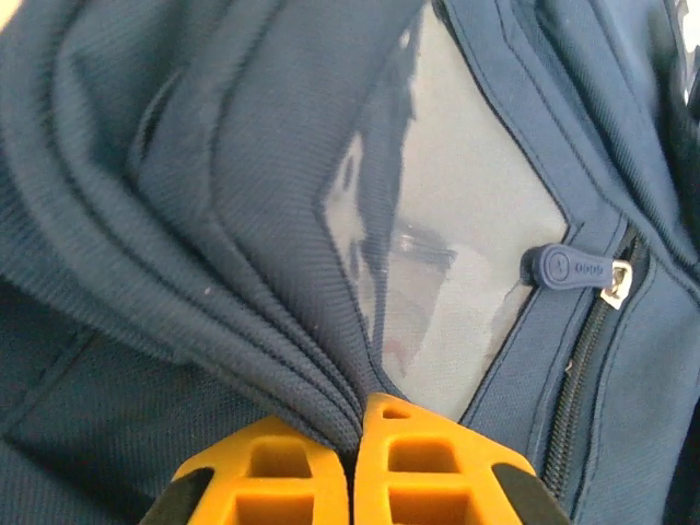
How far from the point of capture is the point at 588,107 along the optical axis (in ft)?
0.591

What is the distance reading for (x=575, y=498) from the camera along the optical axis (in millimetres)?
143

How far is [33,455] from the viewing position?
91 millimetres

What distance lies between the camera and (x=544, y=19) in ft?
0.576

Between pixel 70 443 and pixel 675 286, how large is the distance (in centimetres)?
22.5

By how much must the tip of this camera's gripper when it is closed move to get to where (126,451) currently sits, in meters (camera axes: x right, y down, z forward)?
(-0.052, 0.010, 0.004)

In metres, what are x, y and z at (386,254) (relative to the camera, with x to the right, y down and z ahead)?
(0.013, -0.002, 0.139)

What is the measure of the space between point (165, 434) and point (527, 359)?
0.121m

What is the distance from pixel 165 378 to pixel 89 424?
1.8 centimetres

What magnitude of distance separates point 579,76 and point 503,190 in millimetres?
66

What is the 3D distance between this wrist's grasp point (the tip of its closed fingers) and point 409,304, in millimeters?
55

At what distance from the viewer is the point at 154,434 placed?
3.94 inches

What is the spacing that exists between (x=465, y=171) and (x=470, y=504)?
12.2 cm

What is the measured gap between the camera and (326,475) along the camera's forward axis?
62mm

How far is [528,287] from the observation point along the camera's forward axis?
0.525 feet

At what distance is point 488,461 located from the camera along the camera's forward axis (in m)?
0.064

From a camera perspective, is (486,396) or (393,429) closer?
(393,429)

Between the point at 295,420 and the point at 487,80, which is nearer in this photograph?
the point at 295,420

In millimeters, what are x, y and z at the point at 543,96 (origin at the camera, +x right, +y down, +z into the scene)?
(80, -66, 171)

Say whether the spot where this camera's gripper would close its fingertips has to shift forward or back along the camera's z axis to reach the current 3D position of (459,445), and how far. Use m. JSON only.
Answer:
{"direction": "back", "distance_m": 0.025}

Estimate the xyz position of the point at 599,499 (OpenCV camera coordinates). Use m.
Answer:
(0.087, 0.082, 0.145)

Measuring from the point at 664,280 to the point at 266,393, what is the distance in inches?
7.38

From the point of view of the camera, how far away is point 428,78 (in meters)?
0.154

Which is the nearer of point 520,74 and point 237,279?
point 237,279

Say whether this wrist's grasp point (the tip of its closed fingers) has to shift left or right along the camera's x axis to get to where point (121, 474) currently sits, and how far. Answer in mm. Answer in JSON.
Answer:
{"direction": "left", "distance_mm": 52}
